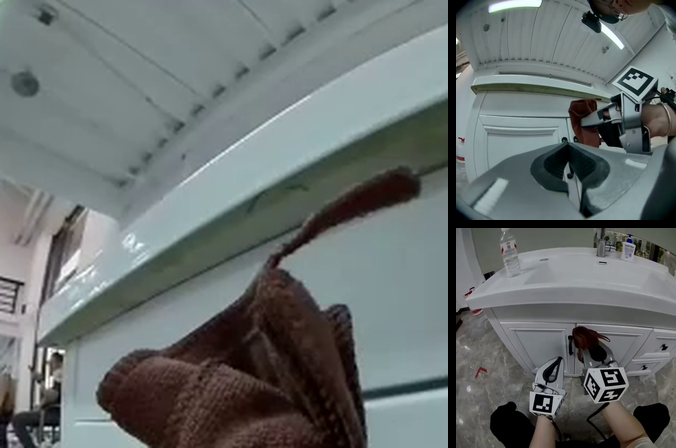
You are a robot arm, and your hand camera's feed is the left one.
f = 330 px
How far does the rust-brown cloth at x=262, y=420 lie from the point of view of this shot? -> I'd estimate 8.0 cm.
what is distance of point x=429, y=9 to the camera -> Close to 161.9 cm.
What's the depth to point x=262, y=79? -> Close to 229.9 cm.
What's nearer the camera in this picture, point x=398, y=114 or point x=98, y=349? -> I'd say point x=398, y=114.
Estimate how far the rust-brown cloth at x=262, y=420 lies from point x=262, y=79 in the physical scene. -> Straight line: 246.5 cm.
